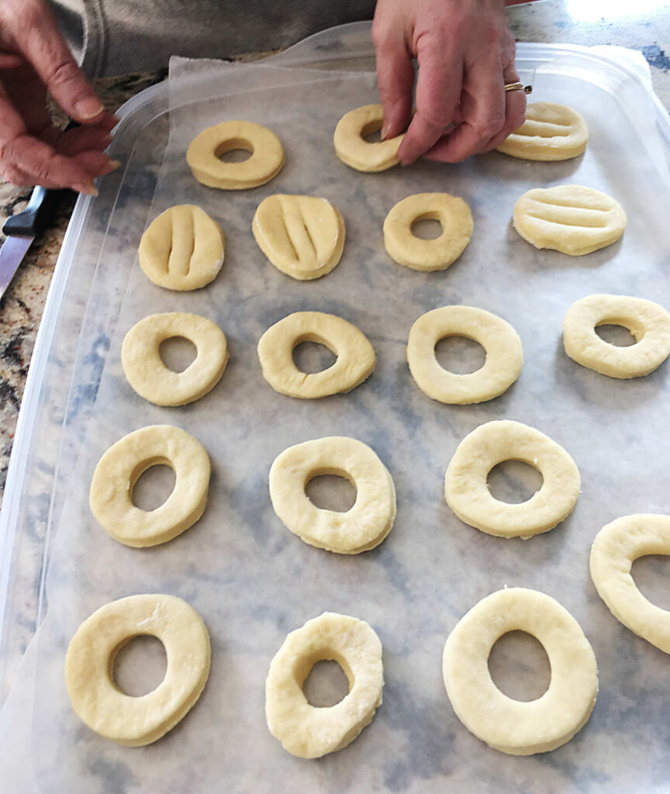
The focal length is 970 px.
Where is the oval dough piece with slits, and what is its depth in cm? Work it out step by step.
Pixel: (569, 219)
Edge pixels: (513, 215), (625, 223)
Size in pixels = √((625 - 513)² + (223 - 215)²) = 112 px
True size ≈ 7.0 cm
Depth = focal length · true size / size in pixels = 970 · 7.0 / 112 = 60.6 cm
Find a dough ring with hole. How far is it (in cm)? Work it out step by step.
Pixel: (502, 708)
Edge pixels: (492, 594), (547, 751)
Size in pixels = √((547 - 492)² + (751 - 594)²) = 166 px
True size ≈ 8.1 cm
Depth = focal length · true size / size in pixels = 970 · 8.1 / 166 = 47.3 cm
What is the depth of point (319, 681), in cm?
48.8
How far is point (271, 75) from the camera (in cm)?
68.1
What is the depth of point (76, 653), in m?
0.48
